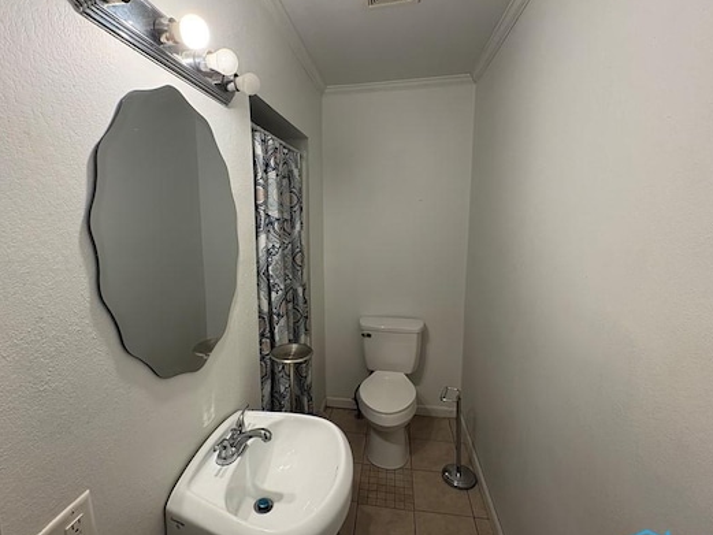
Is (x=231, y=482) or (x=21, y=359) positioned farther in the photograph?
(x=231, y=482)

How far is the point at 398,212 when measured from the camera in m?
2.55

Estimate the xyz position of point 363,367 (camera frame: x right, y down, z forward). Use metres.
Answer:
(0.04, 0.76, 2.75)

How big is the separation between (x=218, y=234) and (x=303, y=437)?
0.75 m

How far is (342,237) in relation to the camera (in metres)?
2.62

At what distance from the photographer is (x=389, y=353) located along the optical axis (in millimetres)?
2507

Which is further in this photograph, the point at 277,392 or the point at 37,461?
the point at 277,392

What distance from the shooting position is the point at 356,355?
2740mm

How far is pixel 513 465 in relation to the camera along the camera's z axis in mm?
1547

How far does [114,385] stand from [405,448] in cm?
191

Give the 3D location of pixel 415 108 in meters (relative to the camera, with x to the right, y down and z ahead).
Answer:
(0.38, -1.05, 2.44)

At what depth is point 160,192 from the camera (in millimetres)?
866

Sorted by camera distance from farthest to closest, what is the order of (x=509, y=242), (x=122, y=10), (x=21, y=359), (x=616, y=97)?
(x=509, y=242) → (x=616, y=97) → (x=122, y=10) → (x=21, y=359)

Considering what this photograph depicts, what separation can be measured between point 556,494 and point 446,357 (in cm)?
151

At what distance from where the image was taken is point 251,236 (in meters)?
1.38

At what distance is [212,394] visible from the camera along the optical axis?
1122mm

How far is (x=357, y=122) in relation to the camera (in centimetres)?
250

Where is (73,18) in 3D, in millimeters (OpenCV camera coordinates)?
(-505, -442, 601)

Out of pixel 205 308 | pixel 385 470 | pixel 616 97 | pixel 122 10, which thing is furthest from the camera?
pixel 385 470

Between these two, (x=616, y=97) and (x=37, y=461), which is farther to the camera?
(x=616, y=97)

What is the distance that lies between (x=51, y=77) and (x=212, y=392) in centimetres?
91

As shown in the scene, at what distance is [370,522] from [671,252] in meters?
1.77

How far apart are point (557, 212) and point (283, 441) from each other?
1.18 m
